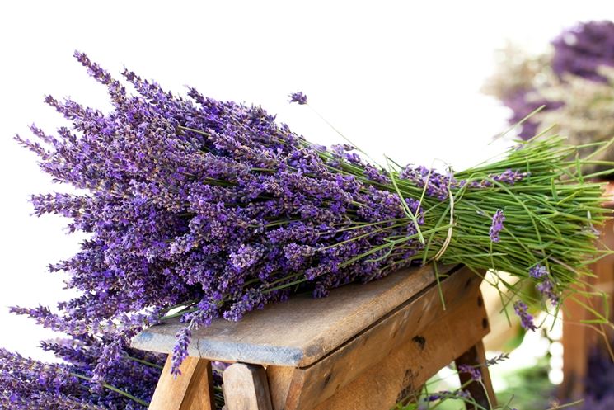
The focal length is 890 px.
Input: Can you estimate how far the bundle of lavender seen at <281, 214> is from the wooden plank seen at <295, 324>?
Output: 3.4in
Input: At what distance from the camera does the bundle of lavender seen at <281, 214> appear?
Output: 26.6in
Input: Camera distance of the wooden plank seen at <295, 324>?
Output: 25.3in
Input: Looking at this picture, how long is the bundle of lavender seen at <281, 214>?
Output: 16.6in
